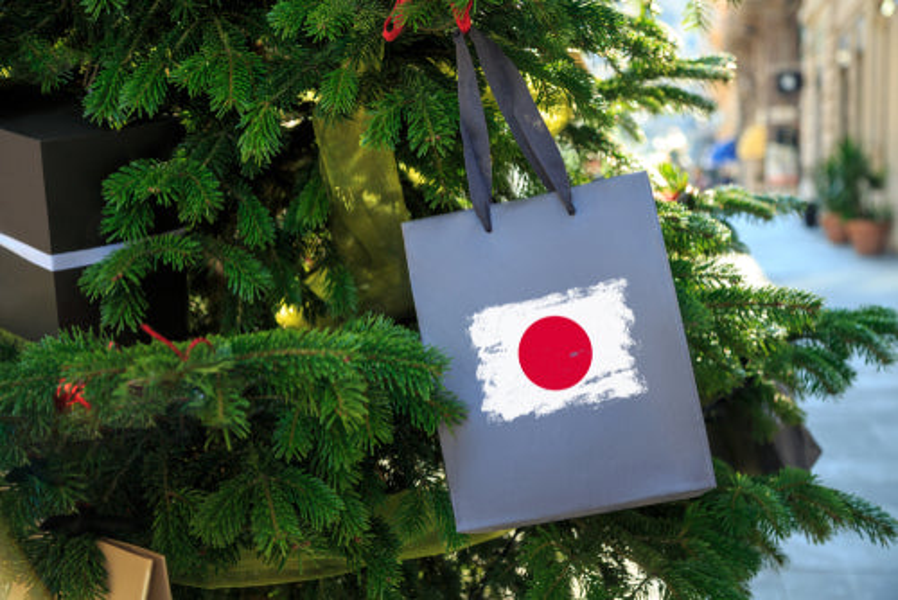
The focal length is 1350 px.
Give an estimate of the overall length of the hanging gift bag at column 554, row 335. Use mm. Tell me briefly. About 406 mm.
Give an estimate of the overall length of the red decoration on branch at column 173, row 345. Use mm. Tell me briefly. About 55 mm.
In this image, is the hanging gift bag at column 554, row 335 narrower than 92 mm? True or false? false
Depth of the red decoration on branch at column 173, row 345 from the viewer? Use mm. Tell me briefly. I'd estimate 990 mm.
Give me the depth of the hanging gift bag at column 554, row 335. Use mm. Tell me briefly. Its depth is about 1107 mm.
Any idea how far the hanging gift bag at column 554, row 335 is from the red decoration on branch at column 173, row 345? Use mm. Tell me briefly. Straight line: 312 mm.
